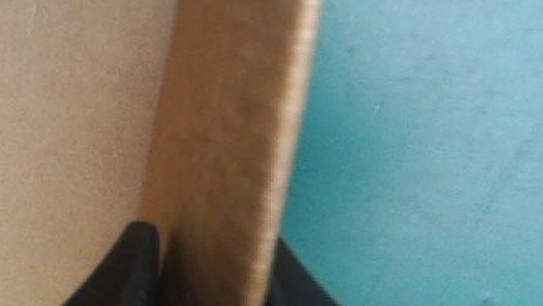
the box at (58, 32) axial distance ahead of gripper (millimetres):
82
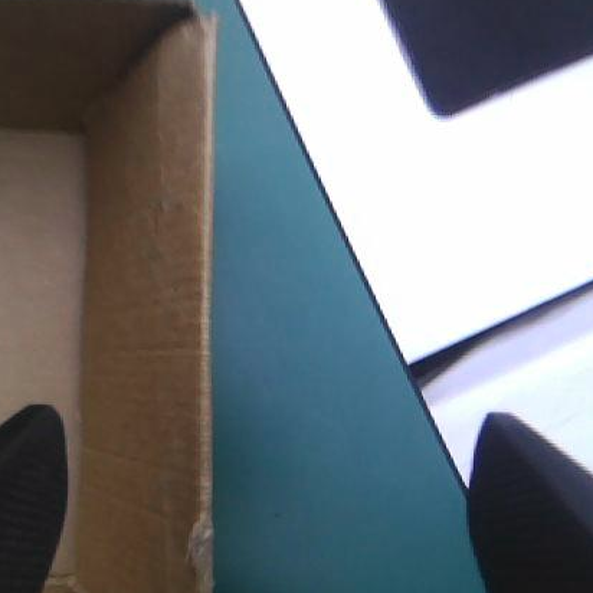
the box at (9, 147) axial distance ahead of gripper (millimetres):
166
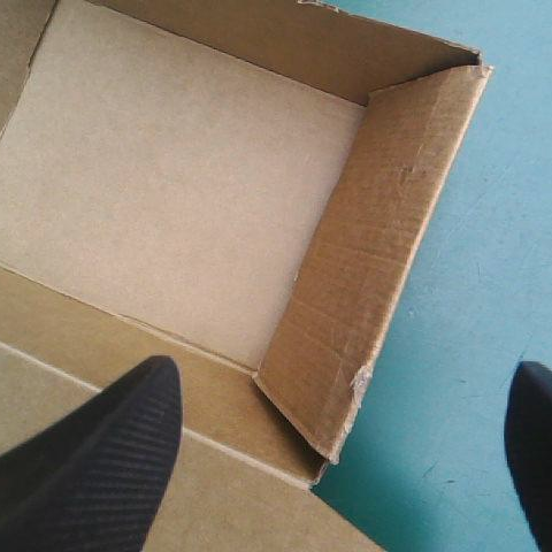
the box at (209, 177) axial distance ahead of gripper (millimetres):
239
